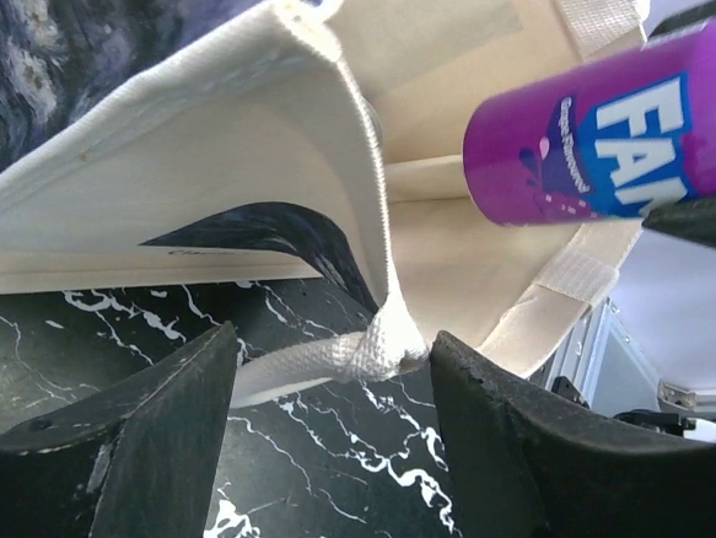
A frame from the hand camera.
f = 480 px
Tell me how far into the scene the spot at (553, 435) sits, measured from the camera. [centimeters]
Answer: The depth is 7.0 centimeters.
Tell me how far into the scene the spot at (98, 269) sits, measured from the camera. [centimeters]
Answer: The depth is 31.0 centimeters.
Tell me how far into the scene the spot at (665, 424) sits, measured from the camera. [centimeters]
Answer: The depth is 47.1 centimeters.
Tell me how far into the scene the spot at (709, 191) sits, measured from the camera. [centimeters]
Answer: The depth is 16.0 centimeters.
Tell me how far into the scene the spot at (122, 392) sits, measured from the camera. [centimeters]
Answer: The depth is 9.0 centimeters.
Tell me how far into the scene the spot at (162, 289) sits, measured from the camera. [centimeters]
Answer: The depth is 34.2 centimeters.
